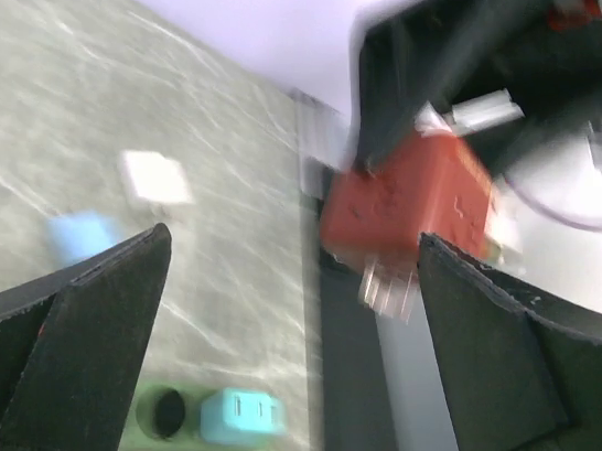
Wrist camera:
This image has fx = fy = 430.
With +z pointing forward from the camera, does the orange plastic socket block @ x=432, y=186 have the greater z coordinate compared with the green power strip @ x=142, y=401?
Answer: no
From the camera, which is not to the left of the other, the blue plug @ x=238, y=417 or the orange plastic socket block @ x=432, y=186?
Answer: the orange plastic socket block
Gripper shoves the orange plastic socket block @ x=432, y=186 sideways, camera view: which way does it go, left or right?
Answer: right
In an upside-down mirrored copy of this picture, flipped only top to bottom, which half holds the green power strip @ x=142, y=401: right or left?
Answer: left
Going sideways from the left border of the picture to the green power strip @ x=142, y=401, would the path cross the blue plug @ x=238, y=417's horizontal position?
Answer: no
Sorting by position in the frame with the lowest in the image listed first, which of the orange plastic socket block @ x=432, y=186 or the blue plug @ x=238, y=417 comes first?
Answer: the blue plug
